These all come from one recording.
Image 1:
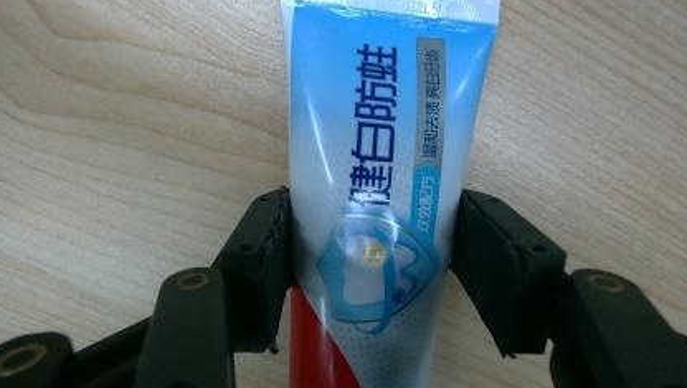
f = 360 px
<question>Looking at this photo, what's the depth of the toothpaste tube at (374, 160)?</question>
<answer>roughly 8.8 cm</answer>
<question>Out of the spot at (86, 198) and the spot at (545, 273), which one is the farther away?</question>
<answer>the spot at (86, 198)</answer>
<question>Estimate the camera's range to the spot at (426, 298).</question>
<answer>roughly 8.0 cm</answer>
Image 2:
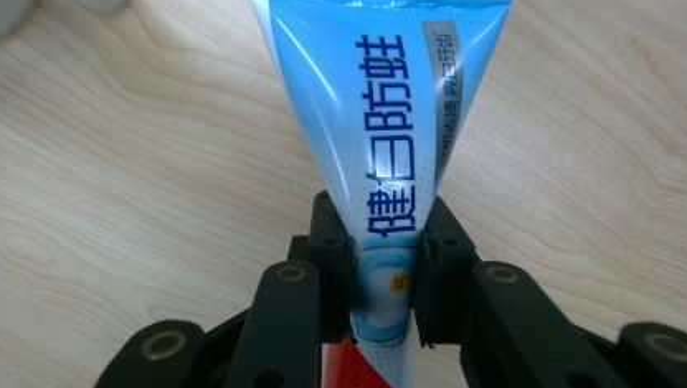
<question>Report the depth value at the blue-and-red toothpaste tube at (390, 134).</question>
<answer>roughly 7.4 cm</answer>
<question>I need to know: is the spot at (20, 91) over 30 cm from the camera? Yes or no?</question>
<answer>no</answer>
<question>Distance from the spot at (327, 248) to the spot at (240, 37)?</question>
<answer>roughly 12.9 cm</answer>
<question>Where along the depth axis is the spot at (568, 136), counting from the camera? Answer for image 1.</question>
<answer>roughly 10.7 cm</answer>
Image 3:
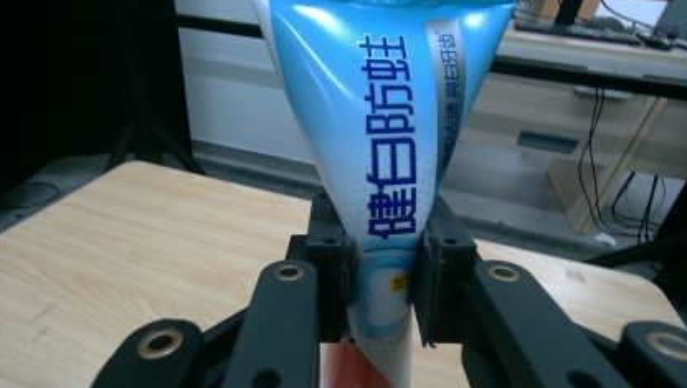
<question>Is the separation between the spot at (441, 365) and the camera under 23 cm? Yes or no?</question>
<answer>no</answer>
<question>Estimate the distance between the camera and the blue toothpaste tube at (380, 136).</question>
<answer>roughly 7.6 cm</answer>
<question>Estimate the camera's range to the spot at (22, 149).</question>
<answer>roughly 126.8 cm</answer>
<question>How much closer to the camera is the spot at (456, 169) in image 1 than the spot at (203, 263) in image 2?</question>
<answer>9.0 cm</answer>
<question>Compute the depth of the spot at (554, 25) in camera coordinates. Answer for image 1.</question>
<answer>roughly 10.1 cm</answer>
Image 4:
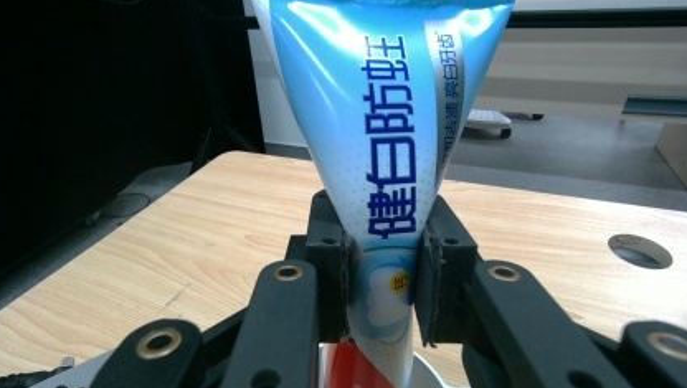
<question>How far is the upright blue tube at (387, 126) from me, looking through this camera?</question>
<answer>roughly 7.5 cm</answer>
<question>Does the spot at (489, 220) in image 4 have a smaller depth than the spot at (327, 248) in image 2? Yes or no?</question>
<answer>no</answer>
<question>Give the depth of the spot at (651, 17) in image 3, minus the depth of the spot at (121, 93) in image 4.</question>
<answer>25.6 cm</answer>
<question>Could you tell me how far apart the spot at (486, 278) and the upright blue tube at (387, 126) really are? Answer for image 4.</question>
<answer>roughly 3.6 cm</answer>
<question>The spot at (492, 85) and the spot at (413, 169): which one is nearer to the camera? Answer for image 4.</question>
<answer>the spot at (413, 169)</answer>
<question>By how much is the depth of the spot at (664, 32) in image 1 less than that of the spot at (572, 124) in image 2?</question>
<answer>6.5 cm</answer>
